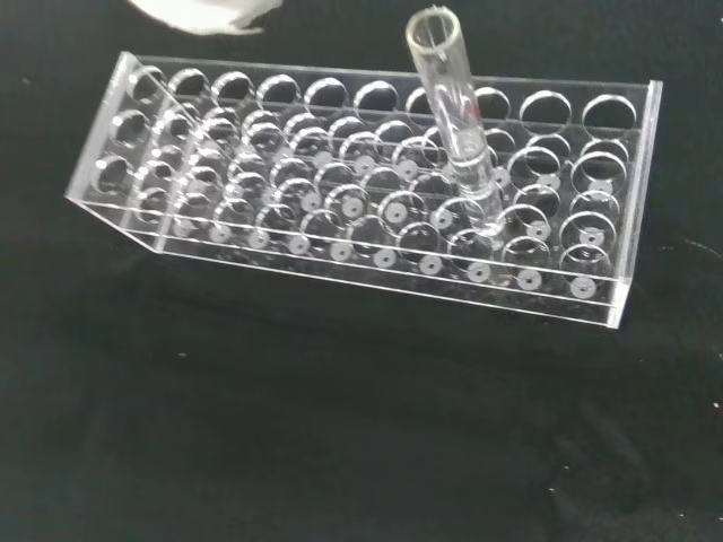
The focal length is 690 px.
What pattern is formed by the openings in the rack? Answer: The openings form a regular grid of circular holes arranged in rows.
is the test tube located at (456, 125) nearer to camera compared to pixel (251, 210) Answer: yes
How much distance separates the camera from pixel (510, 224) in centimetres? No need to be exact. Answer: 30
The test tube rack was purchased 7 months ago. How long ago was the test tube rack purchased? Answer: 7 months ago
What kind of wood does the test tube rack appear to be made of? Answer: The rack does not appear to be made of wood; it is made of a clear, transparent material.
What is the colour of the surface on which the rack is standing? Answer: Black
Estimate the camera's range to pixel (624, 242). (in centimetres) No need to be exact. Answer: 25
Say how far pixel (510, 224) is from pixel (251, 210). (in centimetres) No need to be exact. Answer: 13
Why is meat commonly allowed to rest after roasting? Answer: Resting allows the juices to redistribute, so that less liquid is lost when the meat is carved.
